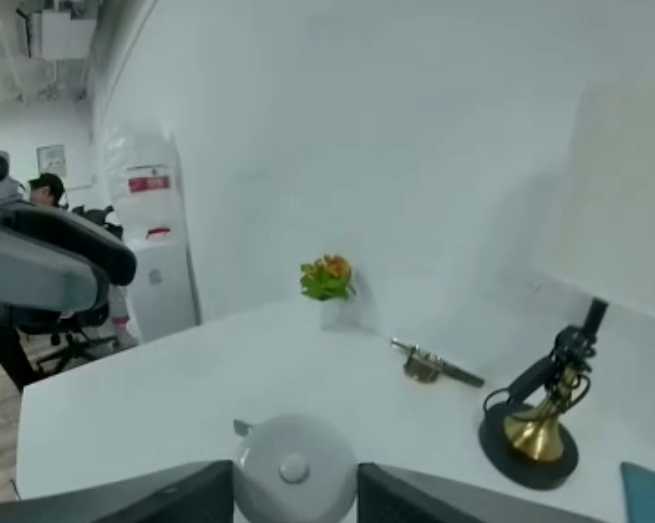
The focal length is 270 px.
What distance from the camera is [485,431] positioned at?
0.280m

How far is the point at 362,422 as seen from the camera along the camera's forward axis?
30.9cm

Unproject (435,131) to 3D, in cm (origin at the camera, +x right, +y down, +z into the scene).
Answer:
(16.9, -20.9, 42.1)

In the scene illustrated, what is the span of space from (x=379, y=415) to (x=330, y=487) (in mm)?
286

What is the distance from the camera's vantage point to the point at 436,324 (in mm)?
450

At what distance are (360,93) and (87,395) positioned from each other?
70.6cm

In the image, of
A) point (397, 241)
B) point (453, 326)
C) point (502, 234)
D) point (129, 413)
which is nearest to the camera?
point (129, 413)

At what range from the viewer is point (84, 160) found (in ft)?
12.769

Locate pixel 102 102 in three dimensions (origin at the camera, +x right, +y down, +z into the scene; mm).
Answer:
(-2712, -2195, 2686)

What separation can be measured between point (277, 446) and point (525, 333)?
41.2cm

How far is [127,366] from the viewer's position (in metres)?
0.382

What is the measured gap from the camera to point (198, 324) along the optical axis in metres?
1.286

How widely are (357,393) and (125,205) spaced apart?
128.7 centimetres

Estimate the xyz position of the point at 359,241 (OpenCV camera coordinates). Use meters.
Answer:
(0.062, -0.040, 0.548)

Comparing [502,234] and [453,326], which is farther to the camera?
[453,326]

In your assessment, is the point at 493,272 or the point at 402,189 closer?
the point at 493,272

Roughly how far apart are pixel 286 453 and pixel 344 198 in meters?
0.518

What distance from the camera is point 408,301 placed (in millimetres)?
485

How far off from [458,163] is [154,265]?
122.4cm

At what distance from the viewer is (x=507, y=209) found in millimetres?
364

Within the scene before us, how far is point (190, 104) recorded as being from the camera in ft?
3.281

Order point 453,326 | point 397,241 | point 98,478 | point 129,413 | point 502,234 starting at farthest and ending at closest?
point 397,241 > point 453,326 > point 502,234 > point 129,413 > point 98,478

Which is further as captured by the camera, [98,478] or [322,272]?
[322,272]
